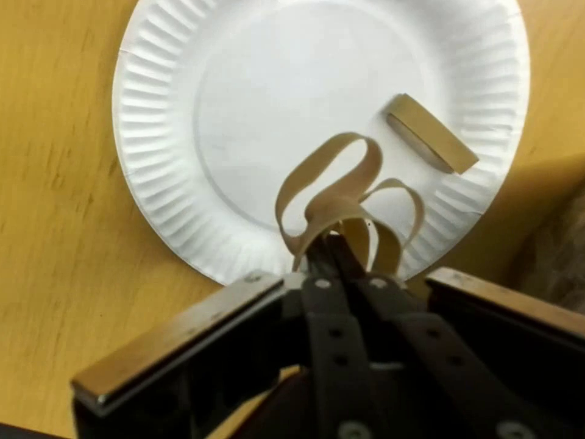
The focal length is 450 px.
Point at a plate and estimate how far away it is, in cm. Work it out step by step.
Location: (252, 77)
Opposite edges: (116, 142), (518, 142)
Apparent span = 518 - 116 = 402 px
True span ~ 22.4 cm
Distance = focal length * true span / apparent span = 450 * 22.4 / 402 = 25.1 cm
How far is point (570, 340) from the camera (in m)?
0.103
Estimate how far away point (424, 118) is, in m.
0.245
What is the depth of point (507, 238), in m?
0.283
